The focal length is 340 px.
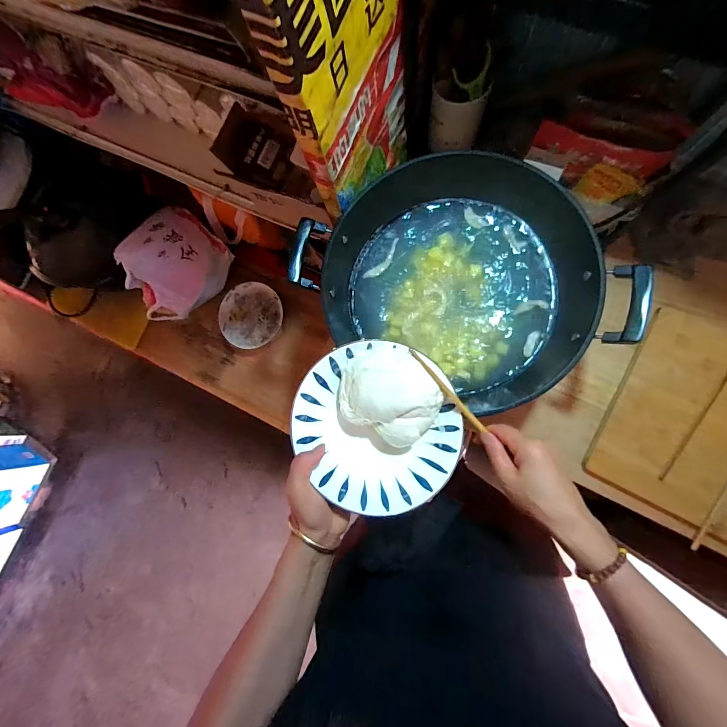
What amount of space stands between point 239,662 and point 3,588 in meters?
2.298

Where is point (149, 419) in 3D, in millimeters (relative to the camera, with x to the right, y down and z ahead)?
(-1028, 271, 1649)

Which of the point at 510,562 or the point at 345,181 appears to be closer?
the point at 510,562

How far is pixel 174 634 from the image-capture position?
5.019 ft

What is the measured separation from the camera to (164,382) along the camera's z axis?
160.0 centimetres

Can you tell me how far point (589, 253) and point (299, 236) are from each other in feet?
1.322

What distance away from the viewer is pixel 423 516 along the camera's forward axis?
39.1 centimetres

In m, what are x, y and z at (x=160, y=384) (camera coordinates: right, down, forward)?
(-0.954, 0.100, 1.611)

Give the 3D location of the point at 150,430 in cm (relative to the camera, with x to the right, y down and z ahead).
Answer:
(-101.9, 32.3, 164.7)

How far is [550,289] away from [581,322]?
8.7 cm

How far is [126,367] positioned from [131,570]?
0.933 m

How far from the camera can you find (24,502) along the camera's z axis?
1.620 meters

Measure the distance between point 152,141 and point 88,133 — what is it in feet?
0.482

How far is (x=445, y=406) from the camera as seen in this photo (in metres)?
0.417

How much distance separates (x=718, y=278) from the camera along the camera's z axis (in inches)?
25.28

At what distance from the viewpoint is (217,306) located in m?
0.956

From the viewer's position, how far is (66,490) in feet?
5.885

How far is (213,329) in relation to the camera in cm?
98.4

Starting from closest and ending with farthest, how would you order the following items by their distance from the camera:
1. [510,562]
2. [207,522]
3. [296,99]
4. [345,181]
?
1. [296,99]
2. [510,562]
3. [345,181]
4. [207,522]

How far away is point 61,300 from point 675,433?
1.553m

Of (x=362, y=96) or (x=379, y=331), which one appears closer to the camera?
(x=362, y=96)

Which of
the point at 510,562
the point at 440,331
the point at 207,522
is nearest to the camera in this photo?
the point at 510,562

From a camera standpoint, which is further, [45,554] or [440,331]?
[45,554]
